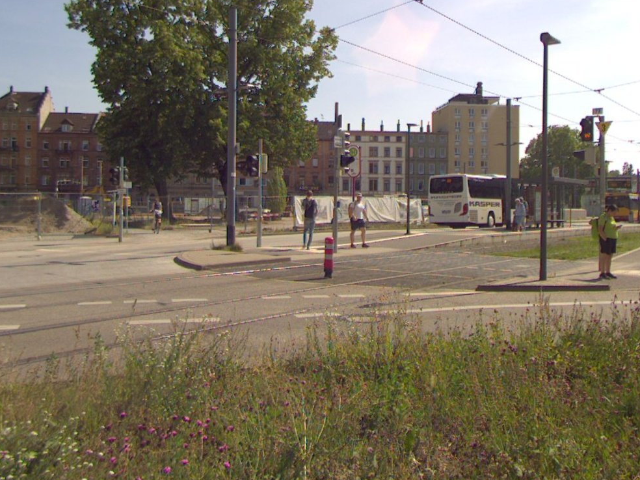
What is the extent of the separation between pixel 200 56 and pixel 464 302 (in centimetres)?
4140

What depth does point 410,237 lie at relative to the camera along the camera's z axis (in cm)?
2399

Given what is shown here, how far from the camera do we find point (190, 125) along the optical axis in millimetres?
48661

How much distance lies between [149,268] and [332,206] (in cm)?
2534

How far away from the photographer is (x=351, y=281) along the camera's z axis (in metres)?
12.0

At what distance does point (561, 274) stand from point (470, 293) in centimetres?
315

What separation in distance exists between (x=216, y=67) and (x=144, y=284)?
37729 mm

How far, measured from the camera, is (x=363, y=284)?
38.4 ft

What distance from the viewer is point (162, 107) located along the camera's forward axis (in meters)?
47.6

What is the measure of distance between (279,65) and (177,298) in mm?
48460

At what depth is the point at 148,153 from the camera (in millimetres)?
48281

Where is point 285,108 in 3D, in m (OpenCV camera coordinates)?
(-3.00, -11.12, 55.54)

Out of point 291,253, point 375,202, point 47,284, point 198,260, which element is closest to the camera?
point 47,284

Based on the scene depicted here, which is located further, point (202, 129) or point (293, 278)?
point (202, 129)

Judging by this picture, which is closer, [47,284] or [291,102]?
[47,284]

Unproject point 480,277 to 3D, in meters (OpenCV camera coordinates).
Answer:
(2.99, 0.66, 12.12)

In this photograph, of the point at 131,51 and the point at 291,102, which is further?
the point at 291,102

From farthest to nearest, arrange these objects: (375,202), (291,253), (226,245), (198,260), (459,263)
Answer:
(375,202)
(226,245)
(291,253)
(459,263)
(198,260)

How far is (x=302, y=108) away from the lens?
53.5 metres

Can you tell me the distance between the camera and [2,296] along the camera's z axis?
9.57 meters

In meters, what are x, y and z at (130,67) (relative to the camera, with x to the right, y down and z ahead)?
(-13.59, -11.85, 44.81)

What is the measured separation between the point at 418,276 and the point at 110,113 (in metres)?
41.4

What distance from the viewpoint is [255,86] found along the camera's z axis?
167 feet
